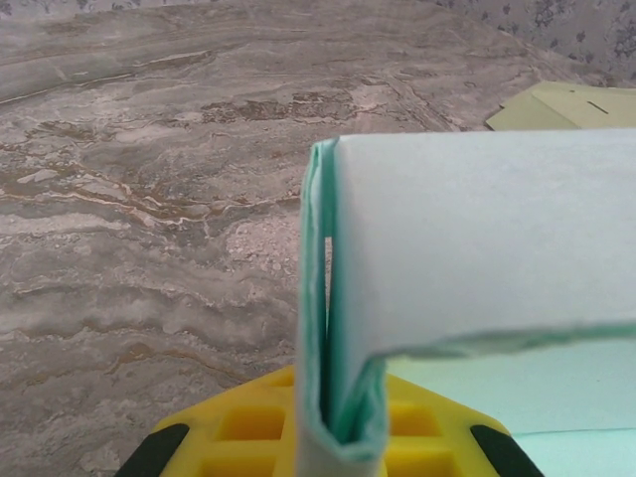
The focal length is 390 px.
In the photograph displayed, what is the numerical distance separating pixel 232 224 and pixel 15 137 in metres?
0.131

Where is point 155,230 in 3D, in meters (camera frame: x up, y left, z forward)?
(0.004, 0.077, 0.178)

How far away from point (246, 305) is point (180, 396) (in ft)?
0.139

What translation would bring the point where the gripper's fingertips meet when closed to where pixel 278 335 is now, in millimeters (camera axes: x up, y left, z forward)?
(-2, 18, 59)

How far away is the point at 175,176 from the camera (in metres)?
0.206

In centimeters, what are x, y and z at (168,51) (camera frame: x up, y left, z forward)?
(15.2, 12.5, 31.3)

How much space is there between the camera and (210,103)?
265mm

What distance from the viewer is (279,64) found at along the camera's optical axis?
0.330 meters

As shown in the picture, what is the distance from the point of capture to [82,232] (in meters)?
0.170

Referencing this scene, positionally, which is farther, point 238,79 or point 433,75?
point 433,75

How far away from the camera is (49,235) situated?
0.166 m

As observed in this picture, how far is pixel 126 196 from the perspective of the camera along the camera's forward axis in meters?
0.190

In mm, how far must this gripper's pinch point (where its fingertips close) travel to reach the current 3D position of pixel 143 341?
81

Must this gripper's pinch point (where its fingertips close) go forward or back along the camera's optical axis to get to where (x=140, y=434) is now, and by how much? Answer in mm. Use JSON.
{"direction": "forward", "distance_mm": 26}

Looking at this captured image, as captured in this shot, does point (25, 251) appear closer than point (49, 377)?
No

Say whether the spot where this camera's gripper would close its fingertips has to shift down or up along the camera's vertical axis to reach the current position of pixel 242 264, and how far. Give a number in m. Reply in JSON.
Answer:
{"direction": "up", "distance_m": 0.024}

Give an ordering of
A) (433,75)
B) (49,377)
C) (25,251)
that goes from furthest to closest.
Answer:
1. (433,75)
2. (25,251)
3. (49,377)

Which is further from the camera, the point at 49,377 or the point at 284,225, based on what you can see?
the point at 284,225

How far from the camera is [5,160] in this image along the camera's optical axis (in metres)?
0.193

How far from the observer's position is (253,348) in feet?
0.479

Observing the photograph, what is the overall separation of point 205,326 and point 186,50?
0.867 feet

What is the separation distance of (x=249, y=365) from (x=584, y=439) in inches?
4.26

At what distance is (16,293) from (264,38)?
0.313 metres

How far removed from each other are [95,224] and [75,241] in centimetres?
1.3

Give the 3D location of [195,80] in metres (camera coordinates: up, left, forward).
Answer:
(0.116, 0.094, 0.285)

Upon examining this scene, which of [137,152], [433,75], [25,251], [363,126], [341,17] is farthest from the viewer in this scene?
[341,17]

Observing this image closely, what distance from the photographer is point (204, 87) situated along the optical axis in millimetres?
280
